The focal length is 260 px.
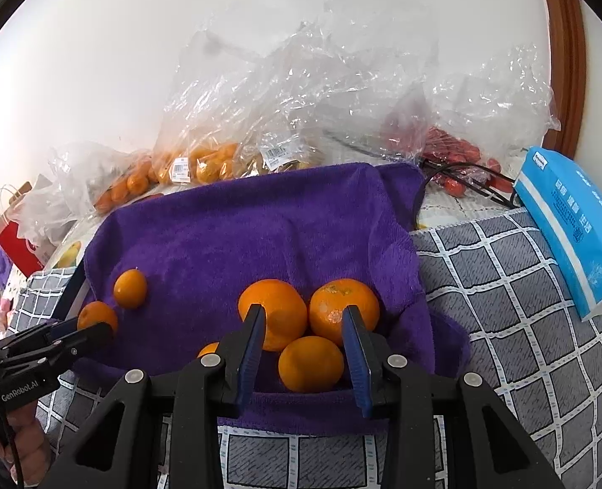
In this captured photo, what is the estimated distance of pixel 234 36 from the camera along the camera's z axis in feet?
0.931

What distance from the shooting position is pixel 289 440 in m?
0.115

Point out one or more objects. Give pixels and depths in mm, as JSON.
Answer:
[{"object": "small smooth mandarin", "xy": [311, 363], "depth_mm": 117}]

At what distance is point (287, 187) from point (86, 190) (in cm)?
35.7

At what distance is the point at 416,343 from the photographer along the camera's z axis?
0.367 ft

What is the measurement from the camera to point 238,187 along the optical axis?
0.851 feet

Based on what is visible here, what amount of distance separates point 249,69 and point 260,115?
0.246 feet

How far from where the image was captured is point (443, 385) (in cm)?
6.6

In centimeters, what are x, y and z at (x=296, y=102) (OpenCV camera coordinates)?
(-0.5, -15.5, 25.2)

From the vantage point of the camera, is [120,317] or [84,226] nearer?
[120,317]

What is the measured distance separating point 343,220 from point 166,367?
0.625ft

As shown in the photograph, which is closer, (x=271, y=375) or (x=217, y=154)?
(x=271, y=375)

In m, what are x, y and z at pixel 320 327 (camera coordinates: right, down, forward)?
(0.011, 0.046, 0.136)

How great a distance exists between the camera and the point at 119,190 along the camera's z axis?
369mm

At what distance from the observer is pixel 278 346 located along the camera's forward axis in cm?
13.9

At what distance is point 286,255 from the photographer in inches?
8.31

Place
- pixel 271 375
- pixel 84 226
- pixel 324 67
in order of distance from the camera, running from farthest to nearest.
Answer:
1. pixel 84 226
2. pixel 324 67
3. pixel 271 375

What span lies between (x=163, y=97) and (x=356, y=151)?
350 mm
